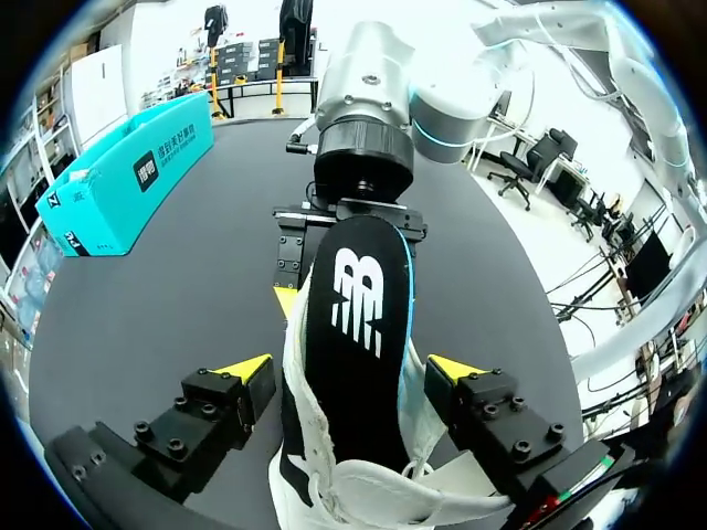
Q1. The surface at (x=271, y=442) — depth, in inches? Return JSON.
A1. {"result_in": 6.0}

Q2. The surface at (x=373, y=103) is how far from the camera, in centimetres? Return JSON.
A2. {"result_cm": 16.6}

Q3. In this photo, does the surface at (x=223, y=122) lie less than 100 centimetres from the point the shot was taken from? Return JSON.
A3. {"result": true}

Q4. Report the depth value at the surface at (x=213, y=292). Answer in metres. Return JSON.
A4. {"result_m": 0.232}

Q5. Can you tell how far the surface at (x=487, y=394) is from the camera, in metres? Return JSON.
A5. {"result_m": 0.063}

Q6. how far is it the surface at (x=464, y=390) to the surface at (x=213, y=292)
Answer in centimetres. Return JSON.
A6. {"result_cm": 25.6}

